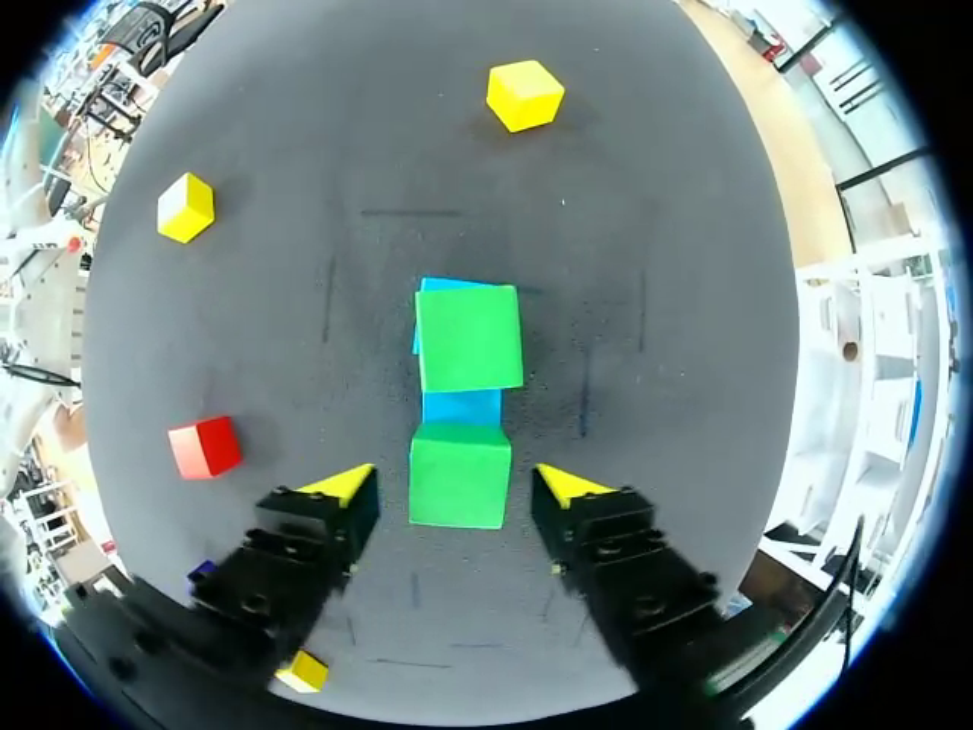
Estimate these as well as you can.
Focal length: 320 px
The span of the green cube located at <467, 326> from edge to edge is 3 centimeters.
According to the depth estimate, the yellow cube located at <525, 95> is 12 centimeters from the camera.
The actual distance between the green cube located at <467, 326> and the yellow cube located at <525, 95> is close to 13 centimeters.
